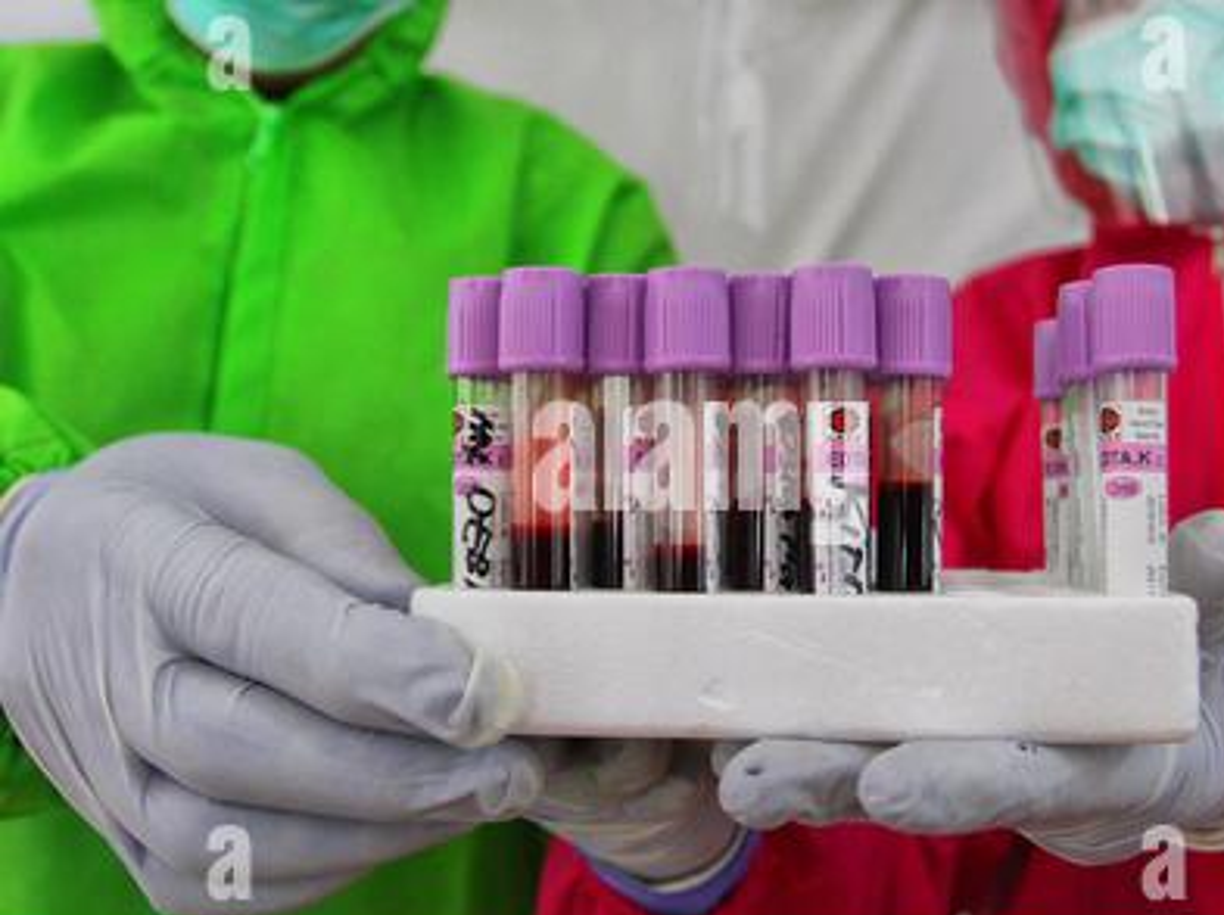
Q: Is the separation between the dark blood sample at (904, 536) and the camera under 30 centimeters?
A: No.
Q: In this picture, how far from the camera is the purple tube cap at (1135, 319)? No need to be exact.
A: 41 centimeters.
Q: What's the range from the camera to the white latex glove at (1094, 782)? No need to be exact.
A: 41 centimeters.
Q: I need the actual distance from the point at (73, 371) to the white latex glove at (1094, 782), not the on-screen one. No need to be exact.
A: 26 centimeters.
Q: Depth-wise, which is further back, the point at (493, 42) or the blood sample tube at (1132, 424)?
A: The point at (493, 42).
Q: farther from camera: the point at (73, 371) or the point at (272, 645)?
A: The point at (73, 371).
